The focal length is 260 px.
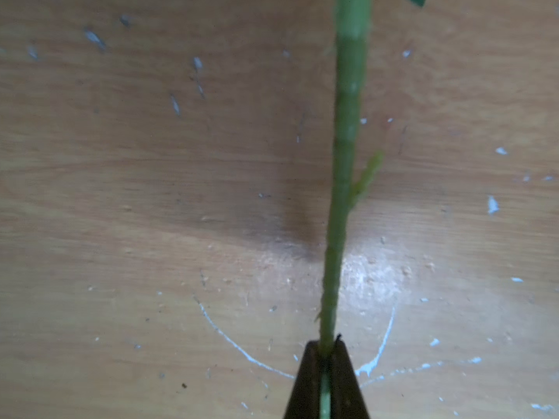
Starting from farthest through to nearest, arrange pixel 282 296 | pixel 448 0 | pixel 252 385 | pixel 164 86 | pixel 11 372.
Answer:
pixel 11 372, pixel 252 385, pixel 282 296, pixel 164 86, pixel 448 0

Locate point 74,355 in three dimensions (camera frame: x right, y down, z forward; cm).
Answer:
(-10.9, 7.4, 16.2)

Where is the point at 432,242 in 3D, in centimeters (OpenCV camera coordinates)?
(6.7, 1.4, 10.5)

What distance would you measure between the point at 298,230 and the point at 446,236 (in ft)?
0.211

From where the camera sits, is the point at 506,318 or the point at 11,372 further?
the point at 11,372

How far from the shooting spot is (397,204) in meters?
0.103

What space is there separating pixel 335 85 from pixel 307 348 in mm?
87

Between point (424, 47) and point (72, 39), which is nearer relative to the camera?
point (424, 47)

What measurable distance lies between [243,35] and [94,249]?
0.363 ft

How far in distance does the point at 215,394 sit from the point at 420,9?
197 mm

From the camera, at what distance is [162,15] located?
0.315 ft

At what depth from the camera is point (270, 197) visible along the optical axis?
11.1 centimetres

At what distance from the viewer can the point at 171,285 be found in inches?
5.33

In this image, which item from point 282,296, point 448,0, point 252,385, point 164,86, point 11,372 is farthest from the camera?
point 11,372

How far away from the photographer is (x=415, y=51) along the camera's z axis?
84 millimetres

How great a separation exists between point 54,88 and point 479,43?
0.156 metres

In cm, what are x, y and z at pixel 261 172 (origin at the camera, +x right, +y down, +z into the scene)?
(-0.6, -1.4, 10.8)

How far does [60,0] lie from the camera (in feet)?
0.331

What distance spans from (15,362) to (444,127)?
0.245 m

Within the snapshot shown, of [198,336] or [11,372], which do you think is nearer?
[198,336]

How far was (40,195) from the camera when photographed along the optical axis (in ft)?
0.424

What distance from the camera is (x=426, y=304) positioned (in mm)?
116

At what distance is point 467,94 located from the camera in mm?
85
